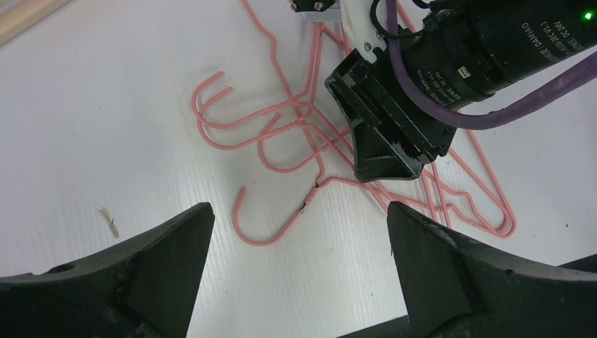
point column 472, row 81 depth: 0.17 m
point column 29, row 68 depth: 0.27 m
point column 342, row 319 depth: 0.32 m
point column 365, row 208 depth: 0.32 m
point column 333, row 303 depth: 0.31 m
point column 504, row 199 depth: 0.35 m
